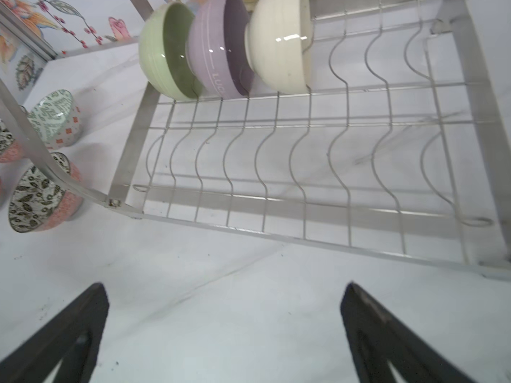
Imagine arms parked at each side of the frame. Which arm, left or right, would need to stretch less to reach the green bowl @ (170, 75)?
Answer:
Left
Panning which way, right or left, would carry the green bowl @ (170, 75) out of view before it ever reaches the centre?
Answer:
Right
